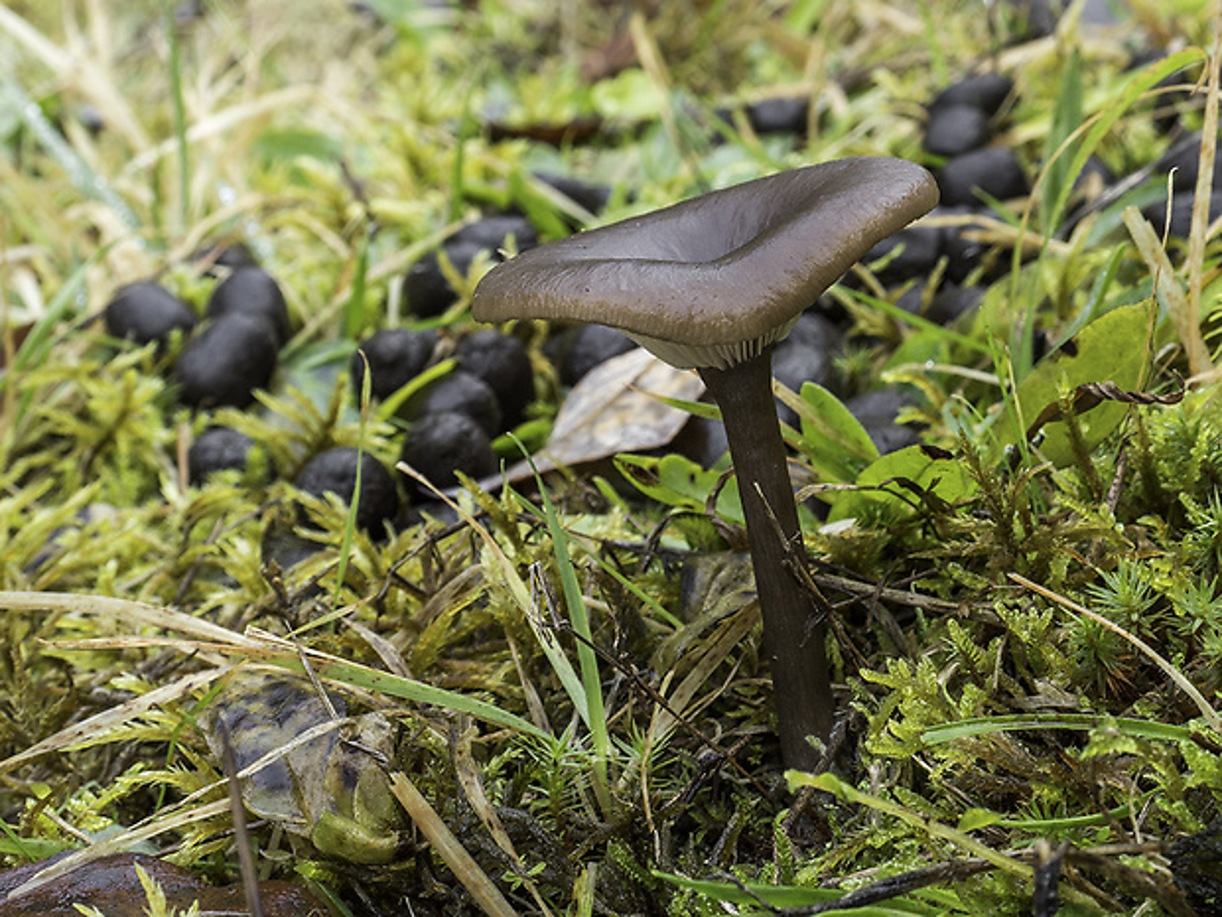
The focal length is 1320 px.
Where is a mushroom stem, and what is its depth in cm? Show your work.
Pixel: (775, 557)
Edges: (740, 363), (811, 766)
Apparent size = sqrt((811 - 740)^2 + (766 - 363)^2) = 409 px
Physical size ≈ 4.4 cm
Depth = focal length * physical size / apparent size = 1320 * 4.4 / 409 = 14.2 cm
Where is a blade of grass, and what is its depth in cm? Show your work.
Pixel: (582, 643)
Edges: (523, 446), (613, 809)
Apparent size = sqrt((613 - 523)^2 + (809 - 446)^2) = 374 px
Physical size ≈ 4.0 cm
Depth = focal length * physical size / apparent size = 1320 * 4.0 / 374 = 14.1 cm
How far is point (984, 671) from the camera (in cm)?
14.6
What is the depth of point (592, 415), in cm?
20.4
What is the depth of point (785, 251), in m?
0.12
